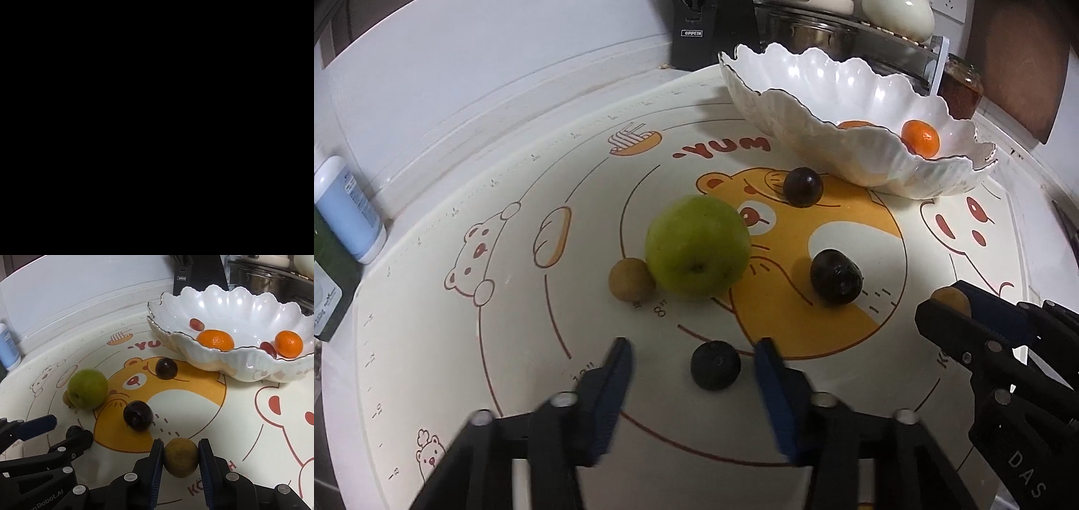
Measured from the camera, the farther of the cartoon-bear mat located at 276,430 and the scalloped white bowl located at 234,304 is the scalloped white bowl.
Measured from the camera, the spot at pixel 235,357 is 5.2 inches away.
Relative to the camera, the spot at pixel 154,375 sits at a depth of 9.0 inches.
